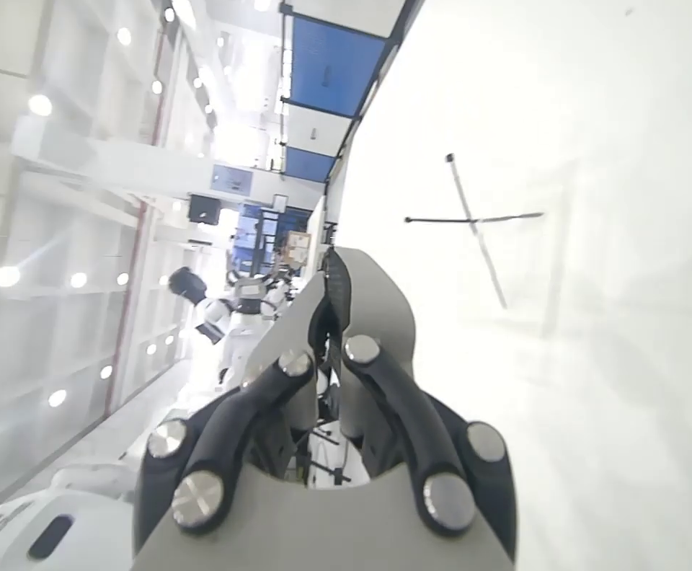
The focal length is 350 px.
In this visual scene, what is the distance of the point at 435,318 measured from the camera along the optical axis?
29.4 centimetres

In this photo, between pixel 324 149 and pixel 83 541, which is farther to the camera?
pixel 324 149

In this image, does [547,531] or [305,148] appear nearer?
[547,531]

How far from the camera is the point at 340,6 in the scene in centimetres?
261.5

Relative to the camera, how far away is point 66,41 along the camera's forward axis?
15.186 feet

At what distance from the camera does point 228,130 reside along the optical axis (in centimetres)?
648.4

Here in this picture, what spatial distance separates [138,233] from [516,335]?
786.6 centimetres

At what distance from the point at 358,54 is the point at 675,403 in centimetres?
377.7

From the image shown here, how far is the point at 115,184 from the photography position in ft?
17.733

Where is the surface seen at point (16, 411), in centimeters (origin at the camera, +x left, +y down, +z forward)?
(494.9, 188.8, 471.5)

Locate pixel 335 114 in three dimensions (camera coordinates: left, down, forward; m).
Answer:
(0.114, -2.189, 4.080)

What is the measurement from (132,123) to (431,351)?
741.3 centimetres

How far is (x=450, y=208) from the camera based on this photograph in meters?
0.298

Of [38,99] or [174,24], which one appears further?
[174,24]

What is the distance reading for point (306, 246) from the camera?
2.324m

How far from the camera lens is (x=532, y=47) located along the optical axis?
22.0 centimetres

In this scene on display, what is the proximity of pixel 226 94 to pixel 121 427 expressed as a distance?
22.556 ft
